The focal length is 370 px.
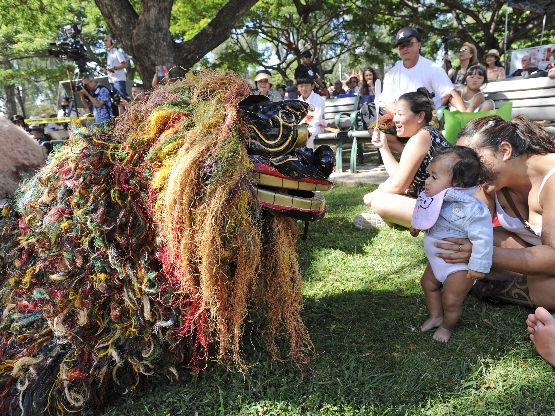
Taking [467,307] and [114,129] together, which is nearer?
[114,129]

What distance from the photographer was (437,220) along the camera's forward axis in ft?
6.90

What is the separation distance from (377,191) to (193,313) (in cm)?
260

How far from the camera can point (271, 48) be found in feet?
75.1

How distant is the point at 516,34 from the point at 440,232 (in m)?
18.0

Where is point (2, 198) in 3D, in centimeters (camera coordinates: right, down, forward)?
(-228, -8, 320)

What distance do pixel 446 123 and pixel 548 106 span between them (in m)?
2.12

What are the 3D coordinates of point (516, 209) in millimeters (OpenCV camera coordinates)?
(1533, 7, 2342)

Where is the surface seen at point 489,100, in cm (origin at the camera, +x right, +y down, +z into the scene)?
(331, -169, 575)

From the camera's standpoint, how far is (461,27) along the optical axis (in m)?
15.9

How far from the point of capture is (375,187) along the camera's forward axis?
5.53 metres

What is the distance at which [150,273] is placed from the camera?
1557 mm

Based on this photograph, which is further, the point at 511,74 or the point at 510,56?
the point at 510,56

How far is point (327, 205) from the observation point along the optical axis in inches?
193

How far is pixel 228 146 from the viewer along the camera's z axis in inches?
56.6

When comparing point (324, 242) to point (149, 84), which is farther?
point (149, 84)

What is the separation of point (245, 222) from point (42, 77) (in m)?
24.9

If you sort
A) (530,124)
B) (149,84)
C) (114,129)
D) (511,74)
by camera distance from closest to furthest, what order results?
(114,129) < (530,124) < (149,84) < (511,74)

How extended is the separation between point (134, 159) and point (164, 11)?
21.7 ft

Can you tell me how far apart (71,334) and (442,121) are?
5639 mm

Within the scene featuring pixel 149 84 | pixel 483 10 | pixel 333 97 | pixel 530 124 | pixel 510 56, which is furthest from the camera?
pixel 483 10

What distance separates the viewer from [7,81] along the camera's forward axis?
67.4ft

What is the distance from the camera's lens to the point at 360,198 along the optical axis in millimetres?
5033
